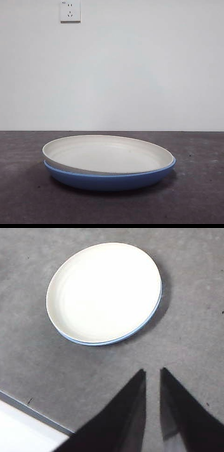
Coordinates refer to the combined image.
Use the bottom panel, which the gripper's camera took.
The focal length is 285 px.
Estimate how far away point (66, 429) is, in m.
0.406
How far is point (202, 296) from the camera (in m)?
0.481
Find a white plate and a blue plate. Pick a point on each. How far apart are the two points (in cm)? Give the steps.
White plate: pixel (103, 291), depth: about 51.3 cm
Blue plate: pixel (132, 331), depth: about 44.4 cm
Gap in the image plane: about 8.7 cm
Depth gap = 51.3 - 44.4 = 6.9 cm
Distance = sqrt(gap in the image plane^2 + depth gap^2) = sqrt(8.7^2 + 6.9^2) = 11.1 cm
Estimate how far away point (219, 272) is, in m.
0.501
